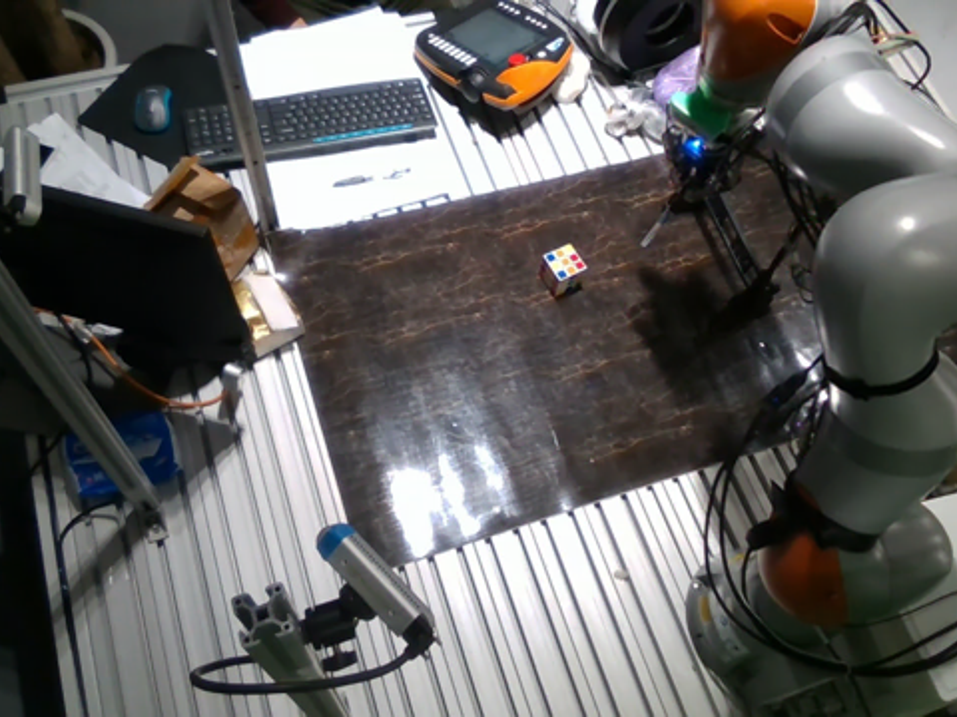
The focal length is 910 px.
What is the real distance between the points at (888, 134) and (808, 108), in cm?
8.0
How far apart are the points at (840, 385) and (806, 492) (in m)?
0.135
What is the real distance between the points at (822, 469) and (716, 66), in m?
0.493
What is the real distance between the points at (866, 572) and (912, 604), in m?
0.083
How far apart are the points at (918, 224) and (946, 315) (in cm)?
8.7
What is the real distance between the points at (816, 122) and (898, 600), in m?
0.505
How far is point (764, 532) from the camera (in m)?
0.992
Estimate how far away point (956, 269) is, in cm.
75.1
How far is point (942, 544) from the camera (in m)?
1.001
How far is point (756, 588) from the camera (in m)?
1.000
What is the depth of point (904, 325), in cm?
77.9
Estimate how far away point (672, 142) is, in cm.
132.1
